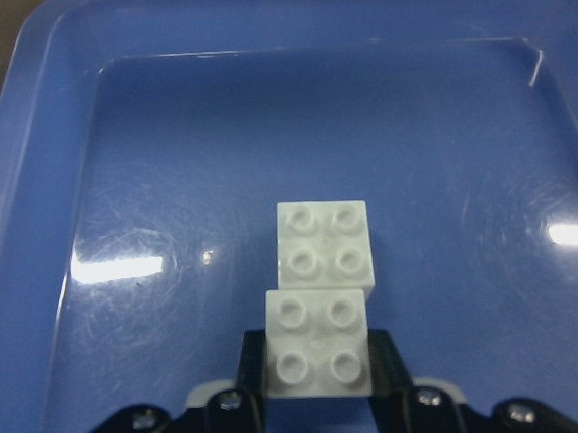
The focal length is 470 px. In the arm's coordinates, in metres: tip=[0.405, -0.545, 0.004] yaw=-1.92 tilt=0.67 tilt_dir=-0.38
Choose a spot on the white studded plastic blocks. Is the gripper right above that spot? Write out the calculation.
White studded plastic blocks: at (321, 295)
Spot straight below the gripper: (316, 359)
Gap right in the image ≈ 0.002 m
Gap up in the image ≈ 0.016 m
Image right, in the arm's axes = (cos(yaw), sin(yaw)) = (cos(-1.92), sin(-1.92)) = (-0.342, -0.940)
Image up, in the arm's axes = (-sin(yaw), cos(yaw)) = (0.940, -0.342)
Move = gap right × image right + gap up × image up = 0.002 × (-0.342, -0.940) + 0.016 × (0.940, -0.342) = (0.014, -0.007) m
New position = tip + move = (0.405, -0.545) + (0.014, -0.007) = (0.419, -0.552) m
Distance to move = √(0.014² + (-0.007)²) = 0.016 m
Lined up (within 0.02 m)? 0.016 < 0.02, so yes
